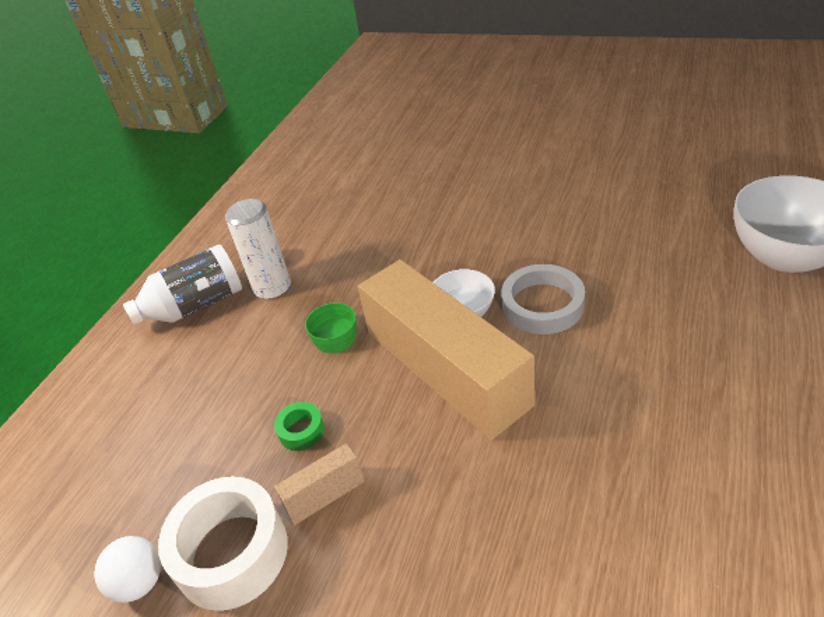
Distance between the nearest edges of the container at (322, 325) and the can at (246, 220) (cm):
8.6 centimetres
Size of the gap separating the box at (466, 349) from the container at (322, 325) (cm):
1.1 centimetres
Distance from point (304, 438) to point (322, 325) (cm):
18.0 centimetres
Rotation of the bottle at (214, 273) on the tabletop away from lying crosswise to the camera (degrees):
32 deg
